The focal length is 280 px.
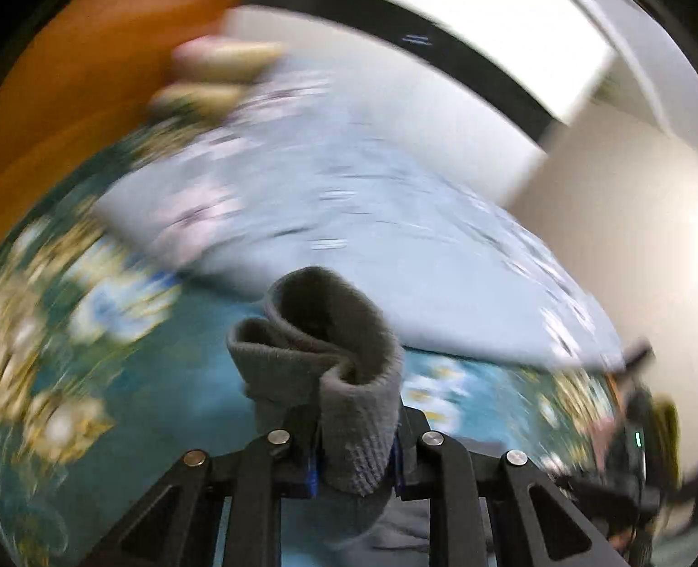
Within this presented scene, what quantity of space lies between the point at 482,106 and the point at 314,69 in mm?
1050

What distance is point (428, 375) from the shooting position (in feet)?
1.357

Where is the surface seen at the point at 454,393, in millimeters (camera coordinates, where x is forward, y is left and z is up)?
(407, -173, -177)

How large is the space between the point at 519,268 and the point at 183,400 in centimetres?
93.5

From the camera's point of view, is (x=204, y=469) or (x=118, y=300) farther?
(x=118, y=300)

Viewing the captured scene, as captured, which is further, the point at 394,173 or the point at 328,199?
the point at 394,173

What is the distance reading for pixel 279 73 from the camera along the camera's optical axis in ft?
1.793

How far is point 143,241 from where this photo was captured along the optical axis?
31.7 cm

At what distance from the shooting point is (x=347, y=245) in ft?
1.561

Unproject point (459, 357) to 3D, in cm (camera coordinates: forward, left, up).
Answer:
(46.8, -20.1, -13.1)

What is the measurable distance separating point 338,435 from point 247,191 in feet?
1.429

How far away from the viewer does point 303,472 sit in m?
0.062

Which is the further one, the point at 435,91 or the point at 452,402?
the point at 435,91

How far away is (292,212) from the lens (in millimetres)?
448

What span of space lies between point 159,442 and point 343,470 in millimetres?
269

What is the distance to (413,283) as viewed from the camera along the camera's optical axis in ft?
1.599

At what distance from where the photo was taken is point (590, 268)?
157.1cm

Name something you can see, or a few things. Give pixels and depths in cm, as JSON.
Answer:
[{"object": "quilt", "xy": [369, 209], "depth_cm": 61.2}]
